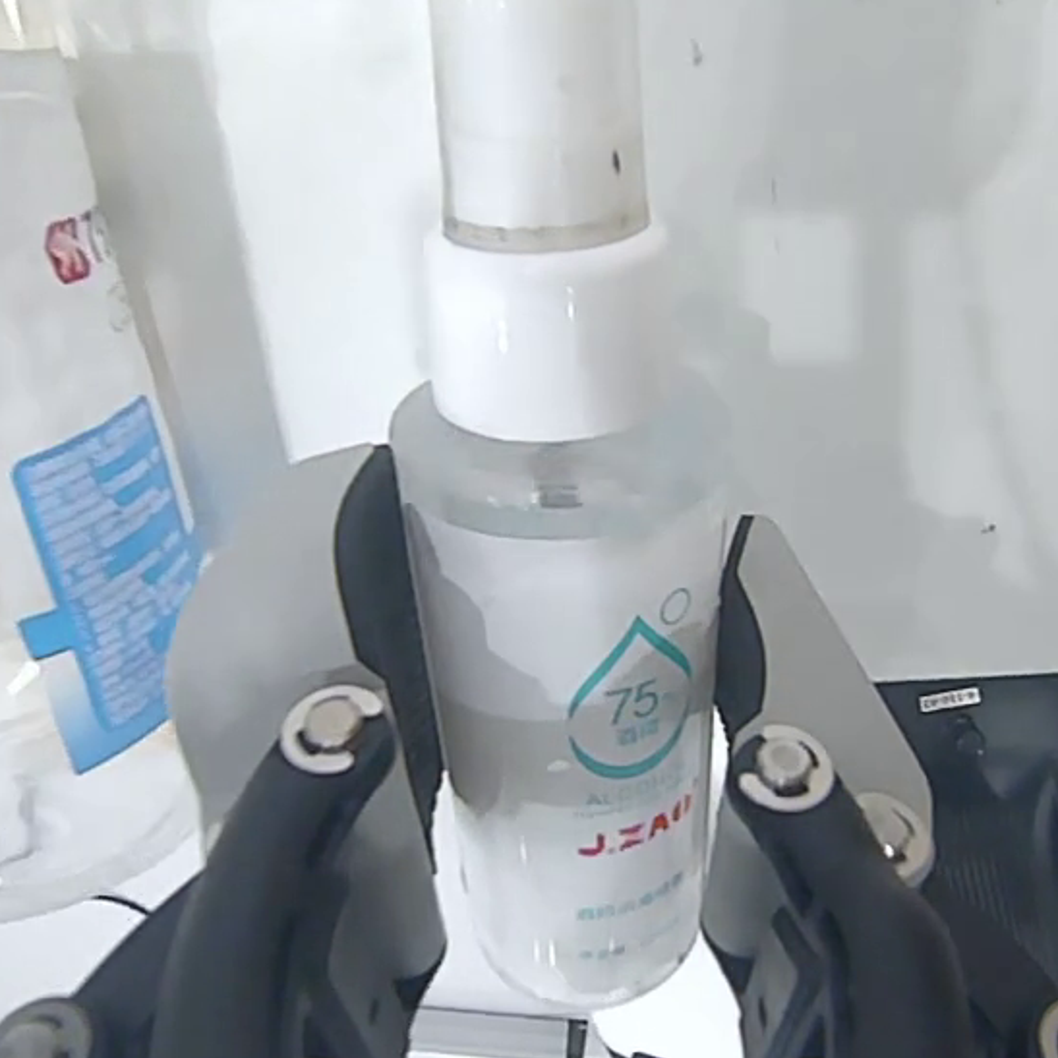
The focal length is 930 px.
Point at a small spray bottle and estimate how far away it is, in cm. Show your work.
Pixel: (561, 445)
Opposite edges: (401, 479), (722, 427)
Size in the image = √((722 - 401)² + (479 - 427)²) = 325 px
Physical size ≈ 3.8 cm
Distance from the camera = focal length × physical size / size in the image = 930 × 3.8 / 325 = 10.9 cm
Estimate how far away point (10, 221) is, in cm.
11.1
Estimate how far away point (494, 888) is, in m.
0.135
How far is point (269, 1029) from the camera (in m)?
0.067
